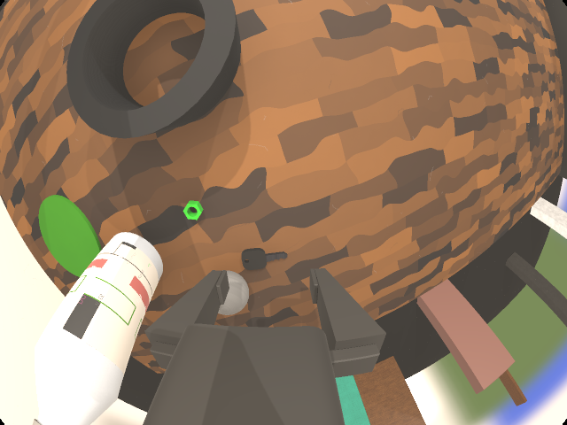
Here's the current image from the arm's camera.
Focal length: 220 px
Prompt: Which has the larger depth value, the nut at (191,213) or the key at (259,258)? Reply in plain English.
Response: The key is farther.

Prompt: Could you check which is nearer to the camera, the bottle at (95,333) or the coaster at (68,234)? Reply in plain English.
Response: The bottle is the nearer one.

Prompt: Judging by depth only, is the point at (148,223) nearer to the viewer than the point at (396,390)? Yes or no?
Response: yes

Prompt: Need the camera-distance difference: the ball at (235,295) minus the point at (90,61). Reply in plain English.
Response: By about 9.1 centimetres.

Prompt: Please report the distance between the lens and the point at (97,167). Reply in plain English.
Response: The camera is 13.3 centimetres from the point at (97,167).

